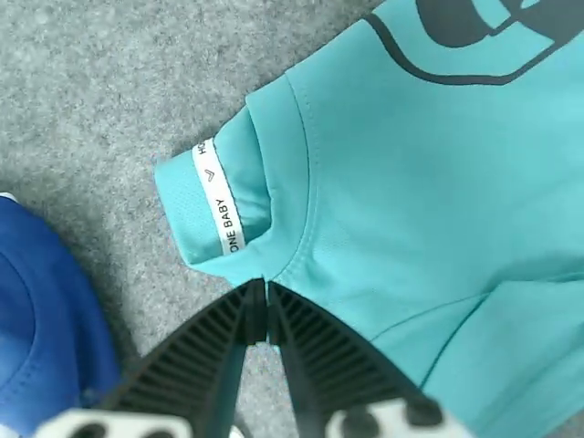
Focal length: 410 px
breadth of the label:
1.1 centimeters.
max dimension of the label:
4.9 centimeters.
